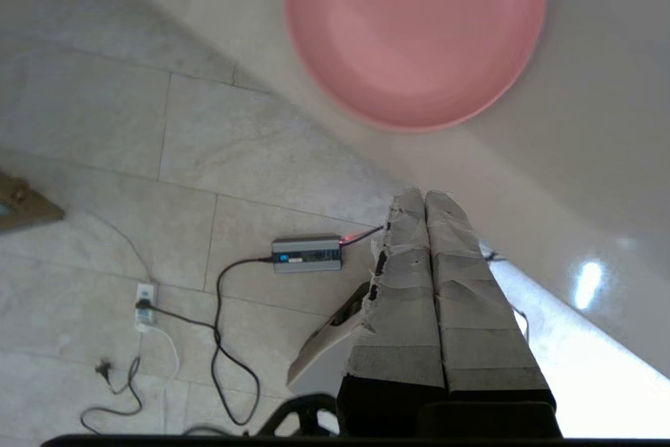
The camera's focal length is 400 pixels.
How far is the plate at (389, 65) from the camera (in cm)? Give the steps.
True size ≈ 17.2 cm
Edge pixels: (303, 65), (525, 65)
Size in the image = 525 - 303 = 222 px
Distance = focal length × true size / size in the image = 400 × 17.2 / 222 = 31.0 cm
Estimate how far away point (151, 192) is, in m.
1.24
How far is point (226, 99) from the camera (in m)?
1.20
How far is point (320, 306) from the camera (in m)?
1.33
